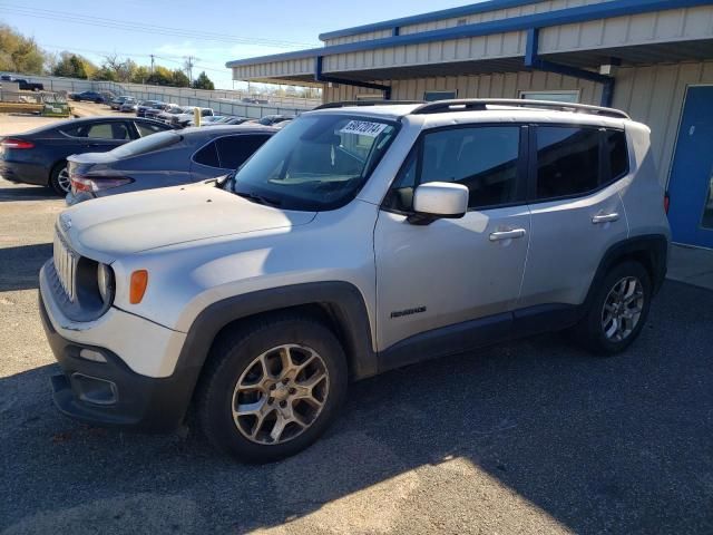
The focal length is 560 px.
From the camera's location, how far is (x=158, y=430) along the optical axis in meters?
2.63

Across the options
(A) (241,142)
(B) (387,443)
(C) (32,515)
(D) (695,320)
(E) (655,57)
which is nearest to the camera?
(C) (32,515)

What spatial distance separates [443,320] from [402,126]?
1.16m

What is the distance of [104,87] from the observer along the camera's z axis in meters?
79.7

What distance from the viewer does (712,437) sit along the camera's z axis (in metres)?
3.38

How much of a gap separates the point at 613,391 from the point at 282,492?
2450 millimetres

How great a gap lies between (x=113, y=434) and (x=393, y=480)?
156 centimetres

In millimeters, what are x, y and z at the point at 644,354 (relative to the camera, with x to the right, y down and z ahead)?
(2337, 710, 4574)

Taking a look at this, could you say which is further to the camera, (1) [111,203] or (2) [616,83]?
(2) [616,83]

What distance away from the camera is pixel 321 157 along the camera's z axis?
3547 mm

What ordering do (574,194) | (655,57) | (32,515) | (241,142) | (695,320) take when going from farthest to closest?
(655,57) → (241,142) → (695,320) → (574,194) → (32,515)

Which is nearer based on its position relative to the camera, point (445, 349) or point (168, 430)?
point (168, 430)

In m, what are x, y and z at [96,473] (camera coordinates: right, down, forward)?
(-1.29, 1.02, 2.79)

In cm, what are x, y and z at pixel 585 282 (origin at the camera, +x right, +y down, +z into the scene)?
(164, 11, 404)

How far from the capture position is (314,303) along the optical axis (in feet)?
9.61

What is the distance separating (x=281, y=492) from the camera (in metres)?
2.71

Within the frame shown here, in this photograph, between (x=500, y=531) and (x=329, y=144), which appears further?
(x=329, y=144)

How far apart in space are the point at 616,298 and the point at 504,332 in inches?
51.8

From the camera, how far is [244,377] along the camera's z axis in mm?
2760

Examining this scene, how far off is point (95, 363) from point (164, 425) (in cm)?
42

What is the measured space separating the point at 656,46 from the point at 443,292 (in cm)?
566

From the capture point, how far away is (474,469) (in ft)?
9.73

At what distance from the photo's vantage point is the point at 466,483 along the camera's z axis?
9.37ft
